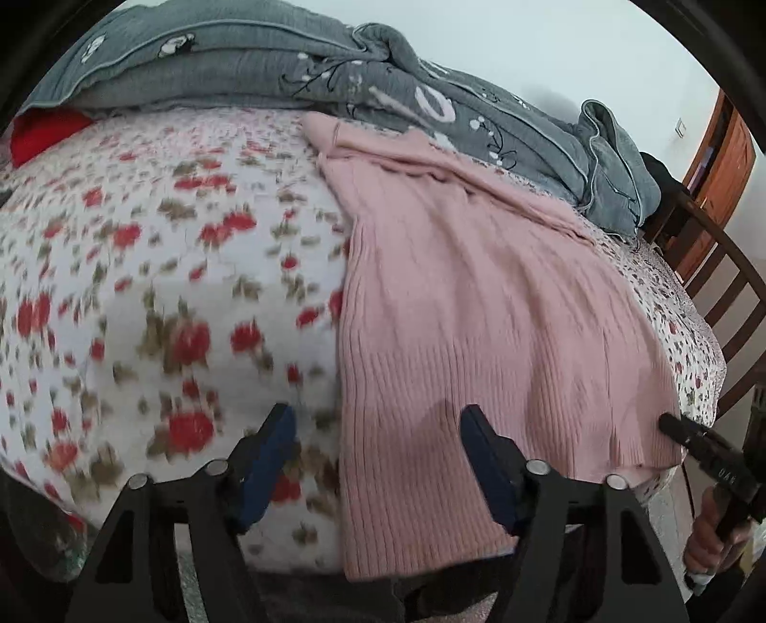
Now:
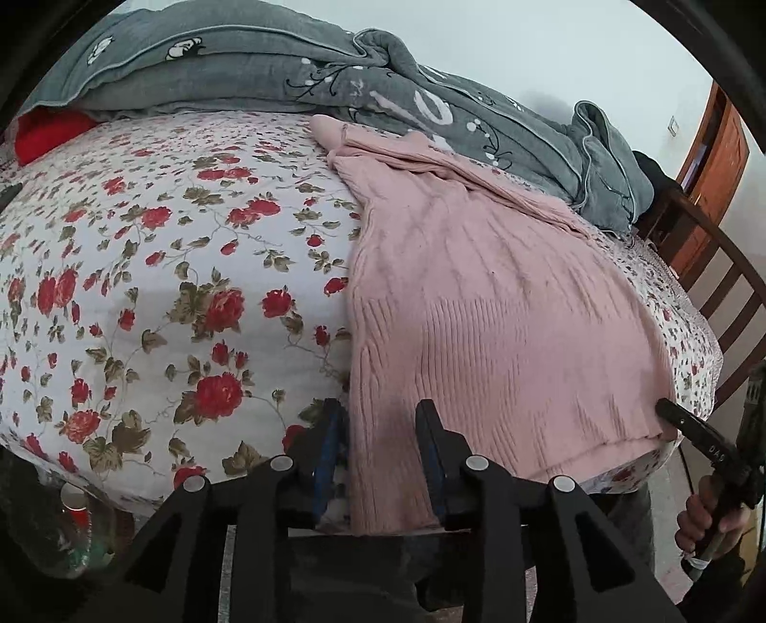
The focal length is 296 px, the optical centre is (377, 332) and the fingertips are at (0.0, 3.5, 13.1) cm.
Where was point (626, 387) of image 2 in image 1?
[627, 414]
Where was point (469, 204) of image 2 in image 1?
[468, 211]
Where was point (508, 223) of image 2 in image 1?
[510, 230]
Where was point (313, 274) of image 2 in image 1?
[285, 303]
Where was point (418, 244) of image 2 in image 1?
[412, 260]
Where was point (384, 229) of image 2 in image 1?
[373, 244]
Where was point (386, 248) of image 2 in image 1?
[376, 267]
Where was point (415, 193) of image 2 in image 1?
[410, 199]
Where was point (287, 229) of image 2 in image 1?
[262, 248]
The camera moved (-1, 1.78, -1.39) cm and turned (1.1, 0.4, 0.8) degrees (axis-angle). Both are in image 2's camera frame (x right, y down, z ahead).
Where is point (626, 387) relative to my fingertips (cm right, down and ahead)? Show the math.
Same point in image 1: (627, 414)
Lens distortion: too large to triangulate
Depth by eye: about 16.7 cm
Right of the camera: about 19.5 cm
Down from the camera: about 4.3 cm
Offset = (right, down, depth) - fingertips = (19.5, 4.3, 16.7) - (0.0, 3.5, 13.1) = (19.5, 0.8, 3.6) cm
Between the fingers? no
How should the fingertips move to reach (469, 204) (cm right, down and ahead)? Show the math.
Same point in image 1: (468, 211)
Lens distortion: too large to triangulate
Depth by eye: about 22.9 cm
Right of the camera: about 7.9 cm
Down from the camera: about -11.0 cm
Offset = (right, down, depth) - fingertips = (7.9, -11.0, 22.9) - (0.0, 3.5, 13.1) = (7.9, -14.5, 9.8) cm
Between the fingers? no
